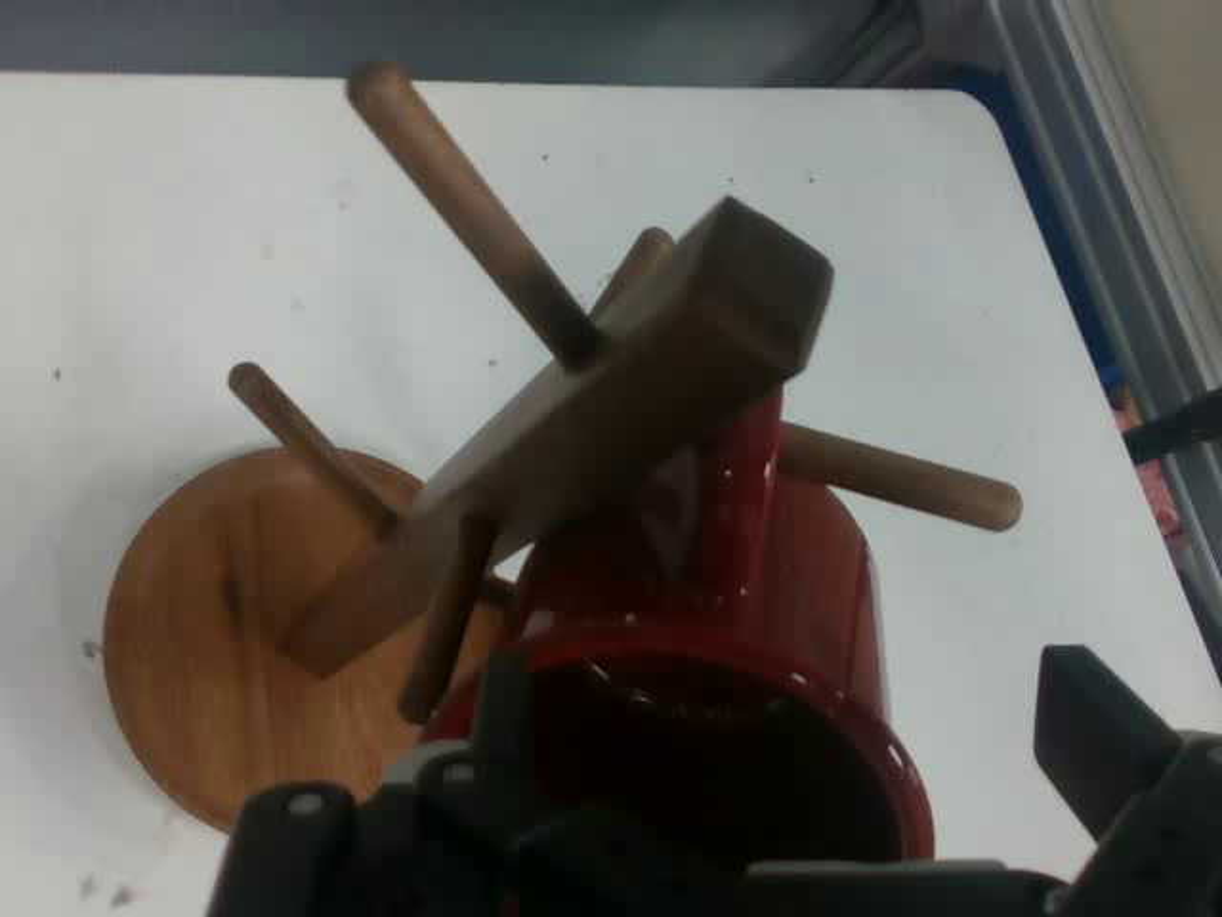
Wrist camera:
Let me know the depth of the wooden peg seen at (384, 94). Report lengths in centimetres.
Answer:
About 17.0 centimetres.
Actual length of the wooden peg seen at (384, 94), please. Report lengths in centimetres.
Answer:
About 6.3 centimetres.
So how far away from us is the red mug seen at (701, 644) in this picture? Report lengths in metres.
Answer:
About 0.200 metres.
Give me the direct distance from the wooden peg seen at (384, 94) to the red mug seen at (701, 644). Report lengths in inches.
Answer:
About 4.1 inches.
